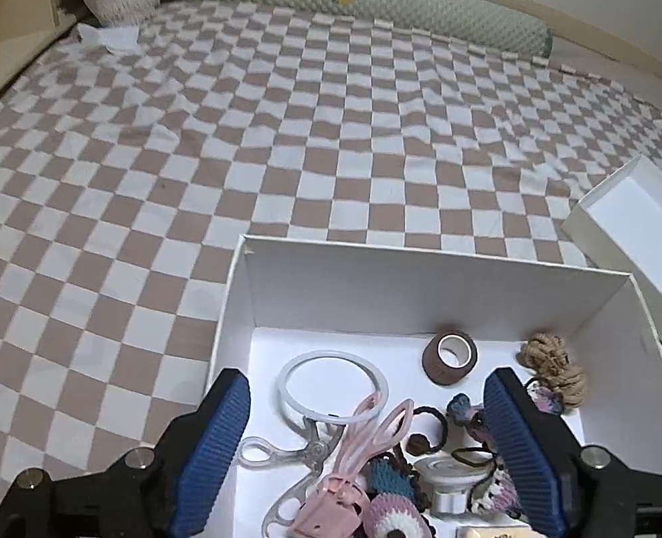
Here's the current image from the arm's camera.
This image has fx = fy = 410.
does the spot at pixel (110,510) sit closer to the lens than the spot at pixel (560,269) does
Yes.

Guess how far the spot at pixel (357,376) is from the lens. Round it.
~13 inches.

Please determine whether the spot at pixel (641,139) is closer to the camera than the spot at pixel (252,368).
No.

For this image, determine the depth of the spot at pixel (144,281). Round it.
~14 inches.

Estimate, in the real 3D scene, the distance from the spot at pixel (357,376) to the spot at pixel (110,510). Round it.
~11 inches.

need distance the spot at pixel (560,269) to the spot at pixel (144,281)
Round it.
~14 inches.

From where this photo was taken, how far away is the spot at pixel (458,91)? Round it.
~24 inches.

